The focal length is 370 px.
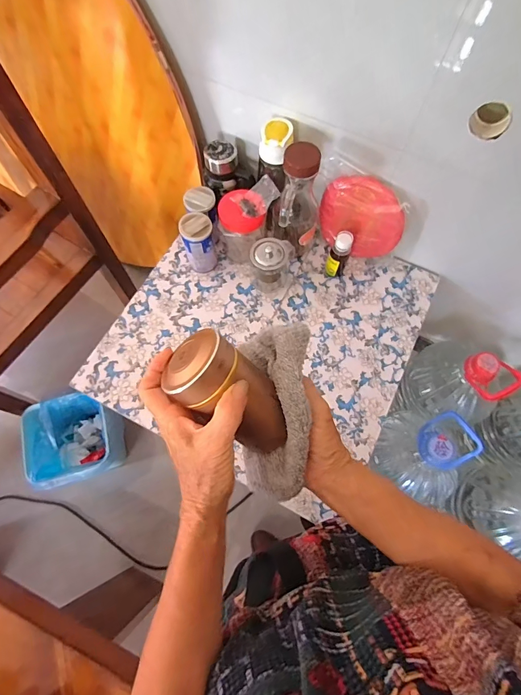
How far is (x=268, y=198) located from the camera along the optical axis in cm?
72.3

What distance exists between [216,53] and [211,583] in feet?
2.65

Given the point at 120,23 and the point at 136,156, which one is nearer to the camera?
the point at 120,23

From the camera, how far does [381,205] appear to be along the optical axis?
714 mm

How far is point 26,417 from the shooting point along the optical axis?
3.348 feet

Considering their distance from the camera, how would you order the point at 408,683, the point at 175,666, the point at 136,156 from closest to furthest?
the point at 408,683
the point at 175,666
the point at 136,156

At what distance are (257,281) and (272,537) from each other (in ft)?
2.51

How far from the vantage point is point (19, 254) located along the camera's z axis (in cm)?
80.6

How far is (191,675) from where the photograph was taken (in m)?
0.28

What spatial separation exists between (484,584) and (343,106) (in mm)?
686

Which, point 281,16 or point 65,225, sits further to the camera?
point 65,225

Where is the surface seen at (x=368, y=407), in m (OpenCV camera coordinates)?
(0.211, 0.117, 0.729)

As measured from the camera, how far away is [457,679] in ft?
0.69

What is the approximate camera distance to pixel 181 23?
654 mm

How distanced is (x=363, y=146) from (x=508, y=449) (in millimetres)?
817

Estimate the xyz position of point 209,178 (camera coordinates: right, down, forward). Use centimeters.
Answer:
(-11.1, -36.7, 81.1)

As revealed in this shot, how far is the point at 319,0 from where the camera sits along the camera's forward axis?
21.13 inches

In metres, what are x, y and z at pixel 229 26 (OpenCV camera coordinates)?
(-0.052, -0.537, 0.624)

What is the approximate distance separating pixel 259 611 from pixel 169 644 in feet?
0.31

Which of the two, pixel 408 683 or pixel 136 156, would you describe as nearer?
pixel 408 683

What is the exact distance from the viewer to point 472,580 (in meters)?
0.31

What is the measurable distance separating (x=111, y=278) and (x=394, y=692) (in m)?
1.15

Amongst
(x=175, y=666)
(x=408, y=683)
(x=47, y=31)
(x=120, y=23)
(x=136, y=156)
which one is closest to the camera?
(x=408, y=683)
